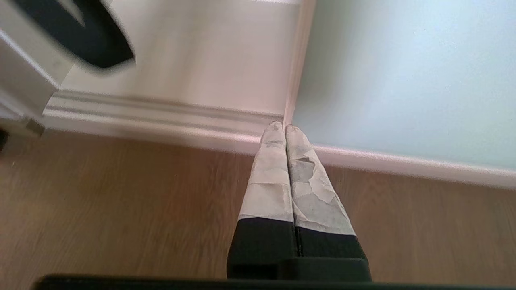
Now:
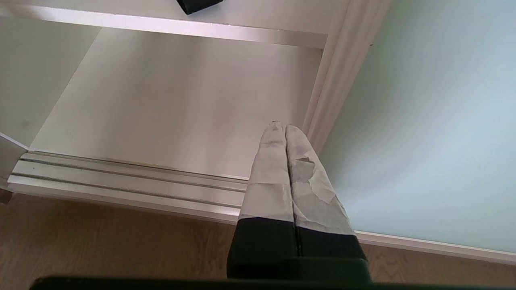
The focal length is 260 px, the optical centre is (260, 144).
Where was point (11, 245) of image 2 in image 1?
[48, 165]
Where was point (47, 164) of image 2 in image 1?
[77, 99]
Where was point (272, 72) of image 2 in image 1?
[267, 28]
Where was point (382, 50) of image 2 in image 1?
out of view
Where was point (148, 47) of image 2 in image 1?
[159, 6]
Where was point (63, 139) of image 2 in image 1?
[89, 80]
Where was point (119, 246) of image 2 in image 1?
[139, 167]
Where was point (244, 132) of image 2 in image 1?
[243, 75]
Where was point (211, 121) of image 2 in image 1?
[216, 66]
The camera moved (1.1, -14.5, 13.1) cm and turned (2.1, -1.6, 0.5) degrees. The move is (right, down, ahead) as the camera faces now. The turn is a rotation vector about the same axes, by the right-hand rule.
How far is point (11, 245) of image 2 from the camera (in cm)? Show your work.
In image 1: (48, 165)
Lens distortion: small
With the camera's turn undone = (48, 165) rotated by (-2.1, 1.6, -0.5) degrees = (59, 176)
Disparity in y = 176 − 245 = -69 px
Pixels from centre = 176 − 144 = 32 px
Depth = (focal length × move down − pixels from centre × move ahead) ÷ disparity = (260 × (-14.5) − 32 × 13.1) ÷ (-69) = (-3770 − 419.2) ÷ (-69) = -4189.2 ÷ (-69) = 60.7 cm
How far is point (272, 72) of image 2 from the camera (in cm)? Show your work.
In image 1: (267, 28)
Lens distortion: small
With the camera's turn undone = (267, 28) rotated by (-2.1, 1.6, -0.5) degrees = (273, 39)
Disparity in y = 39 − 72 = -33 px
Pixels from centre = 39 − 144 = -105 px
Depth = (focal length × move down − pixels from centre × move ahead) ÷ disparity = (260 × (-14.5) − (-105) × 13.1) ÷ (-33) = (-3770 − (-1375.5)) ÷ (-33) = -2394.5 ÷ (-33) = 72.6 cm
